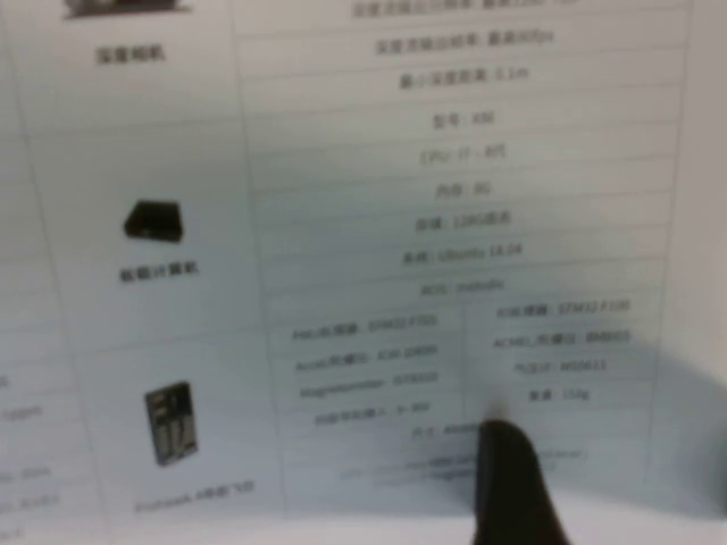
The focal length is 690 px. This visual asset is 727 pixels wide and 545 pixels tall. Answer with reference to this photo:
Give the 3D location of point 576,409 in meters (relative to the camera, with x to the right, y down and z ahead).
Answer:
(0.038, 0.022, 0.123)

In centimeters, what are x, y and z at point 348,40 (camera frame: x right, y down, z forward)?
(-0.2, -3.6, 10.0)

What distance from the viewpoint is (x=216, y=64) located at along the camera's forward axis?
99 millimetres

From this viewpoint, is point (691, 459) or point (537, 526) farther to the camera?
point (691, 459)

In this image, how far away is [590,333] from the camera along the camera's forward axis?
118mm

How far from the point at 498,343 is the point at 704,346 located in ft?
0.116

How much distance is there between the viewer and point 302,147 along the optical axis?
0.107 meters

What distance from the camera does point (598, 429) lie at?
4.91 inches

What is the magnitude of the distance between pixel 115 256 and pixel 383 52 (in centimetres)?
5.3

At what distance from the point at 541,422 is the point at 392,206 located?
4.8cm

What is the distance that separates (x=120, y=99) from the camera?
0.100 m

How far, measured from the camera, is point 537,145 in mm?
107

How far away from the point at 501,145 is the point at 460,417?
0.049 metres

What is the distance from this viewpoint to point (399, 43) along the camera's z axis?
0.100 meters

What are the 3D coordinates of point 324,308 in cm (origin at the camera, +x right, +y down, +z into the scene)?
(-0.6, 0.3, 11.7)

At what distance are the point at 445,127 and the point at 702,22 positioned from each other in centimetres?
4.0

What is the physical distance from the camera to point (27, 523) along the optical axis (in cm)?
12.2

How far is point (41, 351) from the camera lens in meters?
0.115

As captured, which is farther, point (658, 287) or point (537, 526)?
point (658, 287)

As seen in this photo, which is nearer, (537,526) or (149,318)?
(537,526)
